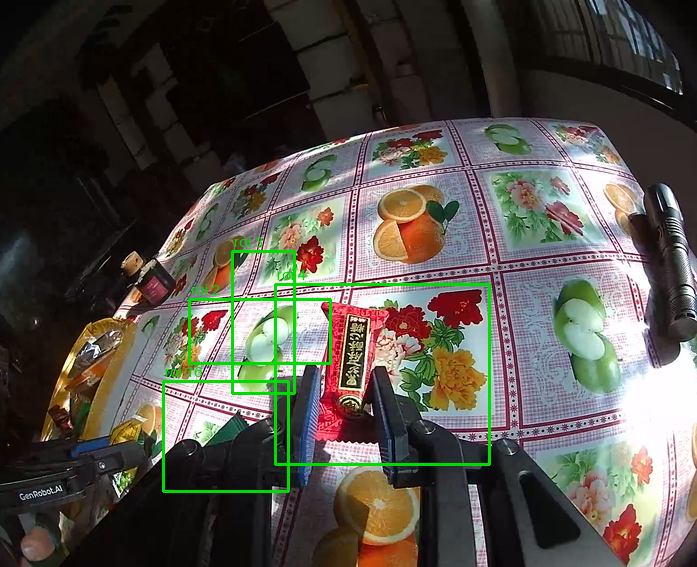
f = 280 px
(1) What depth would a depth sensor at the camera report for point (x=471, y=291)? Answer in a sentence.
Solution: That's 19.0 centimetres.
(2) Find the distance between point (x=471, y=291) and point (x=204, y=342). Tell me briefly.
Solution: Just about 25.7 centimetres.
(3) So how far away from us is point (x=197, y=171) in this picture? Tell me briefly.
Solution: 241.0 centimetres or so.
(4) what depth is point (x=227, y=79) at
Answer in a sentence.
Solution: It's about 169.4 centimetres away.
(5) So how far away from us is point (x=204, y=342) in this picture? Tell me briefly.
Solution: Estimated at 25.7 centimetres.
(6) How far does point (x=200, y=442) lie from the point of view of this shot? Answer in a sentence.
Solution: Its depth is about 17.0 centimetres.
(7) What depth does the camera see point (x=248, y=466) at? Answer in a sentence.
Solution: Point (x=248, y=466) sits about 5.7 centimetres away.
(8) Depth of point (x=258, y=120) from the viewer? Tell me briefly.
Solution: Maybe 201.1 centimetres.
